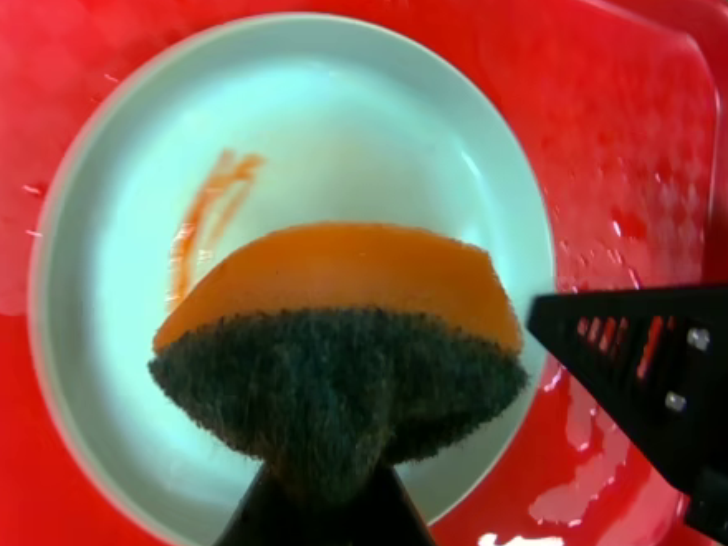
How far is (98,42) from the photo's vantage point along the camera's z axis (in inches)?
6.44

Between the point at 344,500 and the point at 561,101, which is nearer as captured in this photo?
the point at 344,500

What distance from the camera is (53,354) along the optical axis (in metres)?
0.158

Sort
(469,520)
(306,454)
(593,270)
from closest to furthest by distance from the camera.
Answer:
(306,454) < (469,520) < (593,270)

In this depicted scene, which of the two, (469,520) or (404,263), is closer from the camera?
(404,263)

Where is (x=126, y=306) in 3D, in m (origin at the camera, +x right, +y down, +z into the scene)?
(-0.077, 0.011, 0.169)

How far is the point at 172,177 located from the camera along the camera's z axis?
0.173 metres

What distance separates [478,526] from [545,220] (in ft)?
0.446

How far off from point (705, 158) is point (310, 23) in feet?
0.752

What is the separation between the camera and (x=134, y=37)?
0.168m

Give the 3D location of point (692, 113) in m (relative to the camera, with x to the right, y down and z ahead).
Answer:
(0.170, -0.083, 0.288)

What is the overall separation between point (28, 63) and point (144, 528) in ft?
0.499

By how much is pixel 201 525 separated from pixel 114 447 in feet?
0.131

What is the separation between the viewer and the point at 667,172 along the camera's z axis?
28.1cm

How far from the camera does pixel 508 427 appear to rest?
0.741 feet

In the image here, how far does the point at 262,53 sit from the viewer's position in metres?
0.178

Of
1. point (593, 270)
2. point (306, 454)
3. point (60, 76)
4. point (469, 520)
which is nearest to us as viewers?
point (306, 454)

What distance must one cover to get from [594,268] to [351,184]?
5.23 inches

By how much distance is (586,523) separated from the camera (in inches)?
10.49

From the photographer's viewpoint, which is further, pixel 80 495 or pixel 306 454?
pixel 80 495

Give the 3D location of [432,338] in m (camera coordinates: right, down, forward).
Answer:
(0.009, 0.009, 0.074)

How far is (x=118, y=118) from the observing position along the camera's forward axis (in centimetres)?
16.1

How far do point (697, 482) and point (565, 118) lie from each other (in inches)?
6.33
